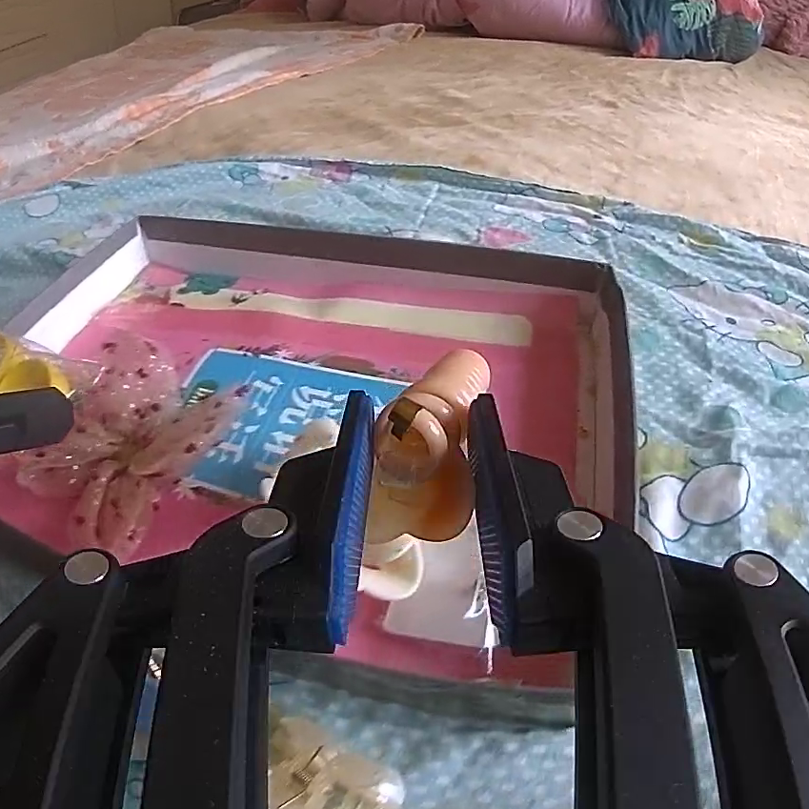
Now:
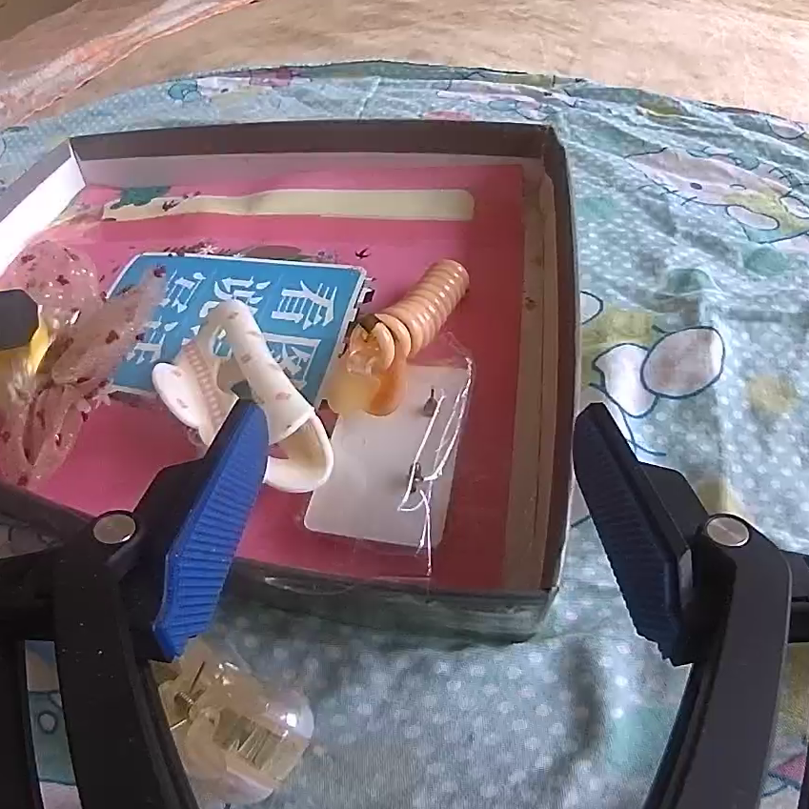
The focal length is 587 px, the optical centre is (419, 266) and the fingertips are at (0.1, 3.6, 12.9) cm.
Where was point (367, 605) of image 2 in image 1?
[443, 696]
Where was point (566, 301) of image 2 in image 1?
[625, 442]
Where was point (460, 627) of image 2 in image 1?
[525, 715]
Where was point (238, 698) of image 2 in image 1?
[346, 775]
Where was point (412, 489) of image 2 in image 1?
[476, 599]
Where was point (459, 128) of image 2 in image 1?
[521, 258]
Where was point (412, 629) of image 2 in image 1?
[481, 716]
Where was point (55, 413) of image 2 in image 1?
[131, 505]
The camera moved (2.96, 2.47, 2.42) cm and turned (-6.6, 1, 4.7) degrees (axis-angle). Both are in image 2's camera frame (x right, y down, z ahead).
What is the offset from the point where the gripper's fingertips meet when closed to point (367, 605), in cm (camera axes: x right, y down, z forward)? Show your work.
In image 1: (443, 696)
Lens distortion: too large to triangulate
Depth by eye ≈ 11.7 cm
Right of the camera ≈ -1.2 cm
Down from the camera ≈ 7.7 cm
Offset = (right, down, depth) - fingertips = (-1.2, 7.7, 11.7) - (0.1, 3.6, 12.9) = (-1.3, 4.1, -1.2) cm
Would the fingertips close on that exact spot? no
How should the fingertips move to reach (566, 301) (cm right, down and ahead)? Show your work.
In image 1: (625, 442)
Lens distortion: too large to triangulate
Depth by eye ≈ 18.5 cm
Right of the camera = (x - centre x) · depth / focal length = (566 - 419) · 18.5 / 587 = 4.6 cm
Down from the camera = (y - centre y) · depth / focal length = (301 - 266) · 18.5 / 587 = 1.1 cm
Offset = (right, down, depth) - fingertips = (4.6, 1.1, 18.5) - (0.1, 3.6, 12.9) = (4.5, -2.5, 5.6) cm
Would the fingertips close on that exact spot? no
